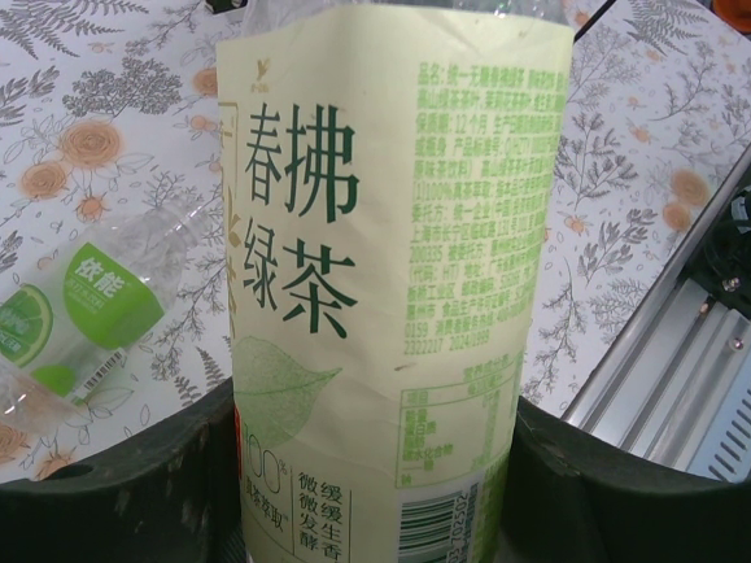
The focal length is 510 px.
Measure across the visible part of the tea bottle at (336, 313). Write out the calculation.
Actual span ≈ 5.0 cm
Opposite edges: (230, 313), (531, 313)
Span in the image = 531 - 230 = 301 px
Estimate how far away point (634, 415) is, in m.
0.37
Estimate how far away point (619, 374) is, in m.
0.38
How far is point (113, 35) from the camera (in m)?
0.40
